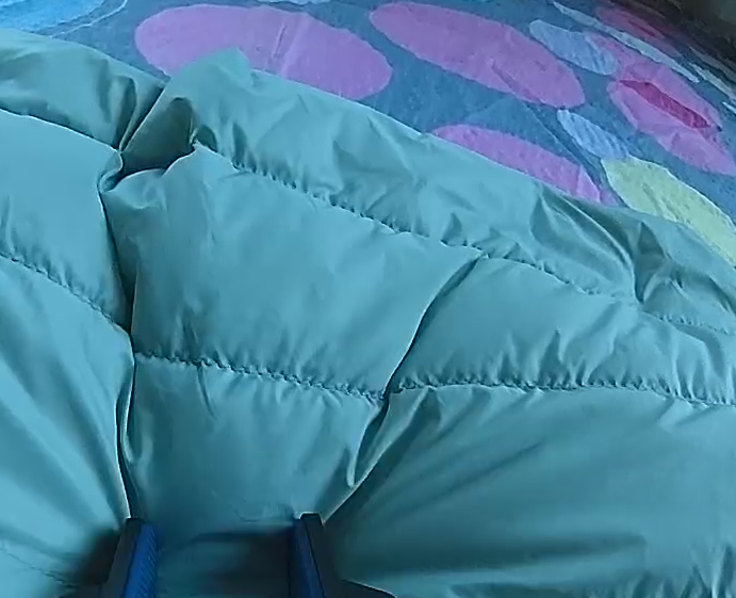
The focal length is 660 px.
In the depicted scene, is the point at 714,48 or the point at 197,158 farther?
the point at 714,48

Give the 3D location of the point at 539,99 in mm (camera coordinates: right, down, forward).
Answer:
(108, -121, 379)

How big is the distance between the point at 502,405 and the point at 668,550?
4.5 centimetres

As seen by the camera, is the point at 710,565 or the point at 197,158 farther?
the point at 197,158

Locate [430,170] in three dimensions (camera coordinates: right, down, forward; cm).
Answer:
(1.8, -3.5, 17.6)

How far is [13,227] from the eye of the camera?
112 millimetres

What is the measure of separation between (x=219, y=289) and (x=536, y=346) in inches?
2.69

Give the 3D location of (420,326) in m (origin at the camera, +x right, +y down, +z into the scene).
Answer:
(0.011, 0.006, 0.139)

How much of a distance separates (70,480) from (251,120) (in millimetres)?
94

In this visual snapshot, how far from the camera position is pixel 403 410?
128mm

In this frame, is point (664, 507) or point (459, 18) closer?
point (664, 507)

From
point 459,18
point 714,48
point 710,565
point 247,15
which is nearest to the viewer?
point 710,565

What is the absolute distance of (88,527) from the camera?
98mm

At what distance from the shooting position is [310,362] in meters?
0.125

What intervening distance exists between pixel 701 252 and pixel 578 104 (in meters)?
0.216

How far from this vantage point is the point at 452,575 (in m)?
0.107

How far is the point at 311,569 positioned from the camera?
9.5 centimetres

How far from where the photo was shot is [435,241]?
158mm

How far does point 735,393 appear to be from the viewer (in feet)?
0.464

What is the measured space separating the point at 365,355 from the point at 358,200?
4.2cm

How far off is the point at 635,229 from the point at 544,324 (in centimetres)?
8.7

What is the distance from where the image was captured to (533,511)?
0.113 m

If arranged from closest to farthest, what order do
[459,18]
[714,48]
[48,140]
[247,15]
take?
[48,140] → [247,15] → [459,18] → [714,48]
